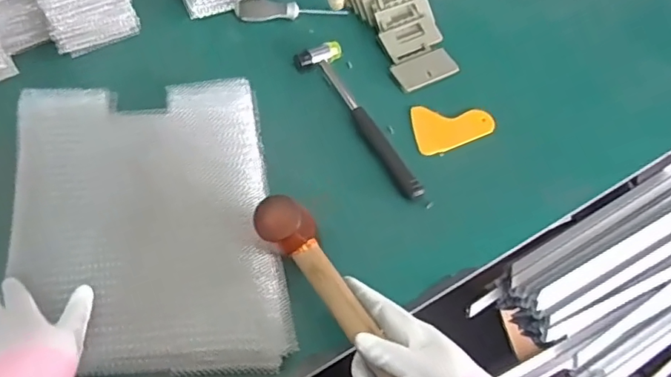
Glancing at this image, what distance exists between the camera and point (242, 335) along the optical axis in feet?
1.619

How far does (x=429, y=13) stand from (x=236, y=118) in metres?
0.328

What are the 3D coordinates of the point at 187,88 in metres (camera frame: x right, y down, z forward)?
(-0.181, -0.122, 0.606)

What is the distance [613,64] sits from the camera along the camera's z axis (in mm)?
749

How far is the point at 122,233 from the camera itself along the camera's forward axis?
52.0 cm

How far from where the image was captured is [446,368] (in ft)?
1.386

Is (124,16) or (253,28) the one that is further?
(253,28)

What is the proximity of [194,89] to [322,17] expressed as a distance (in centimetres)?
23.6

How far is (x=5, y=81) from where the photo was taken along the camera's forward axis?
606mm

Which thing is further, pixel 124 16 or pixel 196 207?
pixel 124 16

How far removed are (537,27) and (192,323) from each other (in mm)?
625

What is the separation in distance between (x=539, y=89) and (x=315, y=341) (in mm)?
479

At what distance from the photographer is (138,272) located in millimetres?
506

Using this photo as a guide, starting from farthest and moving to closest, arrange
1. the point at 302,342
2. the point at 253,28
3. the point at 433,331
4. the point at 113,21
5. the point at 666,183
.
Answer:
the point at 666,183 > the point at 253,28 > the point at 113,21 > the point at 302,342 > the point at 433,331

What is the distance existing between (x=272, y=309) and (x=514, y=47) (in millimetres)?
524

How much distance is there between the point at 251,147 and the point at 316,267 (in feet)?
0.613

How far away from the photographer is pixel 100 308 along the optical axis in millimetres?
467

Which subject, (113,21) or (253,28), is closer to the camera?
(113,21)

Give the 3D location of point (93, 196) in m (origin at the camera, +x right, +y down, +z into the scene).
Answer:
(-0.262, 0.009, 0.522)

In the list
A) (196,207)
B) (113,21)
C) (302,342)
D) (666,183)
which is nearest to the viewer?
(302,342)

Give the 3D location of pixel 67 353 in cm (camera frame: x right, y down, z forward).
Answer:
(-21.9, 13.6, 39.1)

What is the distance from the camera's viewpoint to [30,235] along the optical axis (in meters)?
0.494

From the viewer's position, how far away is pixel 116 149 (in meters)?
0.553
